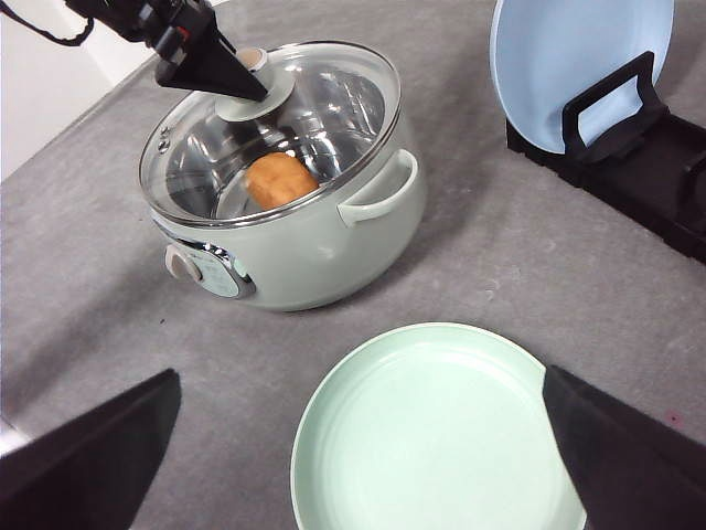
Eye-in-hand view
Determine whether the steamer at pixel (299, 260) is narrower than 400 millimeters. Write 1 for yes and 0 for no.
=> 1
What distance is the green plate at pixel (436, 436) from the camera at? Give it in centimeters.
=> 36.4 centimeters
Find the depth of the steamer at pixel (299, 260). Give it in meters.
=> 0.393 meters
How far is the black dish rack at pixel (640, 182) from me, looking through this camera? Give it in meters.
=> 0.454 meters
